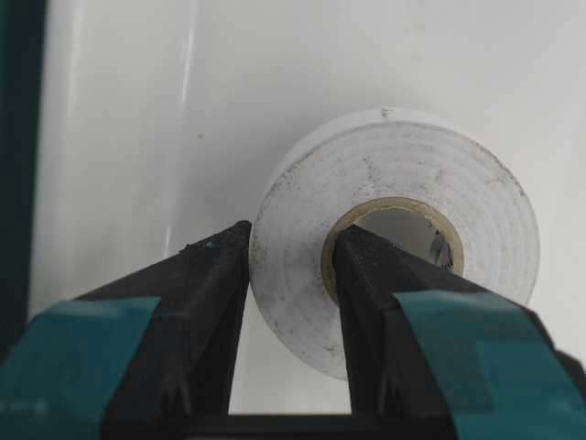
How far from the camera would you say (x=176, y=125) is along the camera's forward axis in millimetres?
179

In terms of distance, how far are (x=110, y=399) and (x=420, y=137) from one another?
85 millimetres

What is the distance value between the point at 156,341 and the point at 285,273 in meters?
0.060

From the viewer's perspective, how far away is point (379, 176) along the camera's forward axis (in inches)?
5.13

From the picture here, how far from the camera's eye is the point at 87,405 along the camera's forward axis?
0.069 m

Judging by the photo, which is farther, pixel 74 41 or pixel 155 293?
pixel 74 41

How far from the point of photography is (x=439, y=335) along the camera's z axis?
0.268ft

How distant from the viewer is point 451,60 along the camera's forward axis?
169 mm

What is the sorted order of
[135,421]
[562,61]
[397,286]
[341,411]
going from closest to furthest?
[135,421]
[397,286]
[562,61]
[341,411]

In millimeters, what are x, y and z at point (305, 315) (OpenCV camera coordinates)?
(5, 25, 143)

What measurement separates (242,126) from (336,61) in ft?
0.113

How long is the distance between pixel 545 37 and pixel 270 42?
0.259 ft

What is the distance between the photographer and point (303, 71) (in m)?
0.174

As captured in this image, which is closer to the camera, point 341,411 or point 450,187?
point 450,187

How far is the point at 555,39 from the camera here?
0.165 meters

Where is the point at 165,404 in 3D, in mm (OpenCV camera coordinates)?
(-15, 24, 74)

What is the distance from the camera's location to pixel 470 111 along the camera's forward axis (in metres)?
0.172

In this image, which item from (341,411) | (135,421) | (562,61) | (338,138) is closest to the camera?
(135,421)

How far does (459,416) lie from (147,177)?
128mm

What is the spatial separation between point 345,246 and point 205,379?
0.139 feet

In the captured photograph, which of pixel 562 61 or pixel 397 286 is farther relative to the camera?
pixel 562 61

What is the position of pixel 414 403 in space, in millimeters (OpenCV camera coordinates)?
(16, 23, 71)

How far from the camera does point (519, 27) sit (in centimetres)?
16.6
